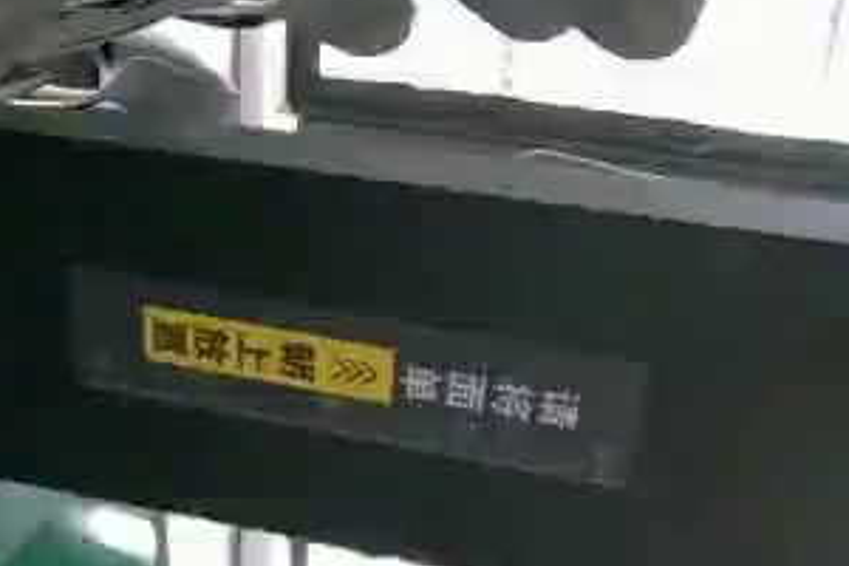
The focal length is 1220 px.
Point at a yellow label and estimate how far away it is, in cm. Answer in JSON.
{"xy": [205, 343], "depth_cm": 42.0}
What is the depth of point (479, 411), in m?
0.41
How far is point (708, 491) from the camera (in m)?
0.40
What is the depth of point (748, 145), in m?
2.21
